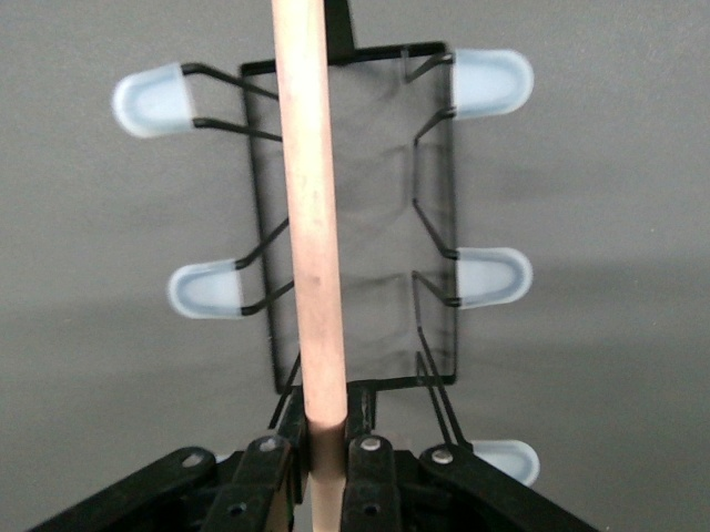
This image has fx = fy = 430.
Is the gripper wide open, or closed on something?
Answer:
Closed on something.
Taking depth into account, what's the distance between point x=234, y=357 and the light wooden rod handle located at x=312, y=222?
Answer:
Somewhere around 23.2 cm.
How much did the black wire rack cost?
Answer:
Can't tell from the photo.
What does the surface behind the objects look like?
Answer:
It is a plain, smooth grey surface.
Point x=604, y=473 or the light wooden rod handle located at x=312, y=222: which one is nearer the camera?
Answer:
Looks like the light wooden rod handle located at x=312, y=222.
